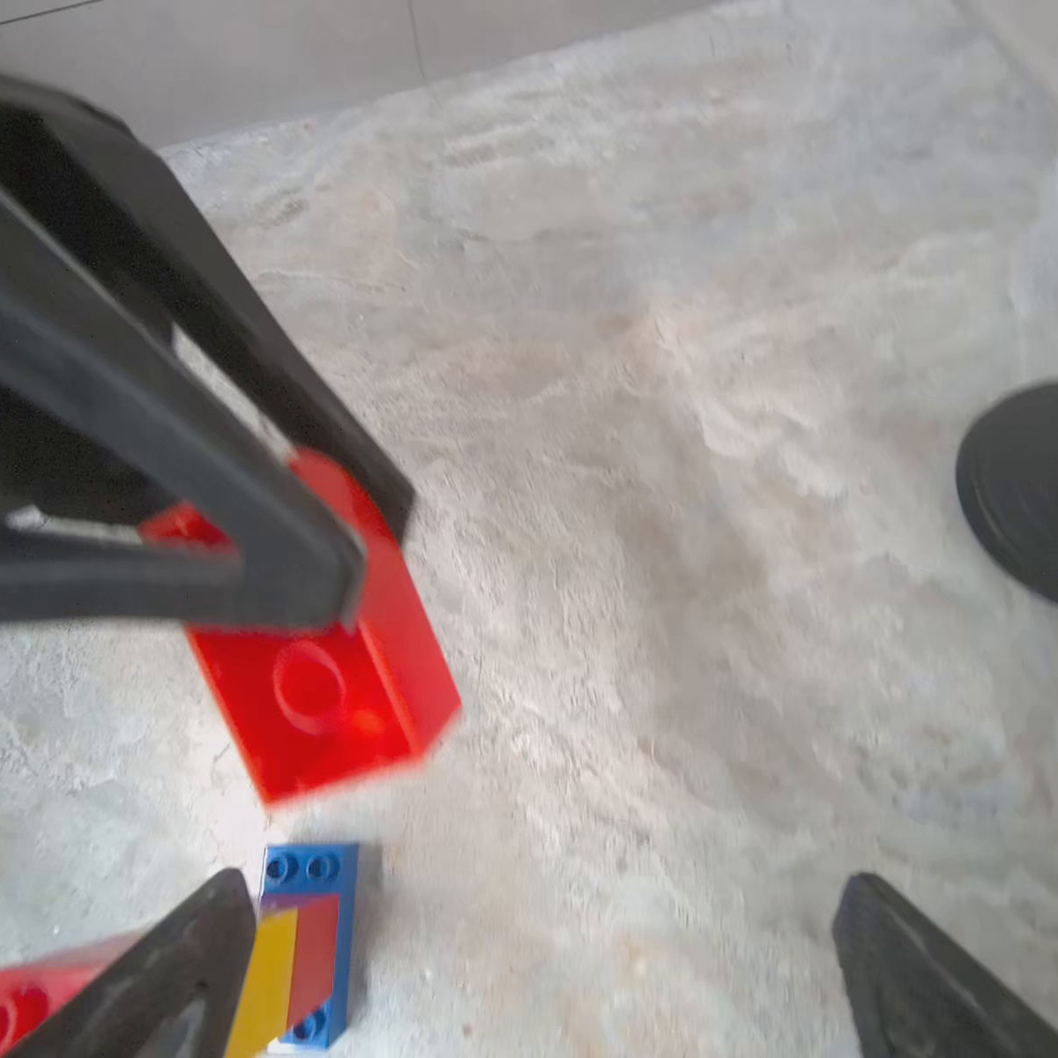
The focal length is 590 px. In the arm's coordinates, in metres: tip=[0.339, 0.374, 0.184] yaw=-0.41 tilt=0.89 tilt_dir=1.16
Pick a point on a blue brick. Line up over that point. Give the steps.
Blue brick: pixel (301, 868)
Where the gripper would land: (550, 867)
Gap right in the picture ≈ -0.097 m
Gap up in the picture ≈ -0.001 m
Picture right, in the arm's axes = (cos(yaw), sin(yaw)) = (cos(-0.41), sin(-0.41)) = (0.917, -0.399)
Picture up, in the arm's axes = (-sin(yaw), cos(yaw)) = (0.399, 0.917)
Move = gap right * picture right + gap up * picture up = -0.097 * (0.917, -0.399) + (-0.001) * (0.399, 0.917) = (-0.089, 0.038) m
Goal = tip + move = (0.339, 0.374) + (-0.089, 0.038) = (0.250, 0.412) m
Length of the move = sqrt((-0.089)^2 + 0.038^2) = 0.097 m
Lined up already (within 0.02 m)? 0.097 >= 0.02, so no
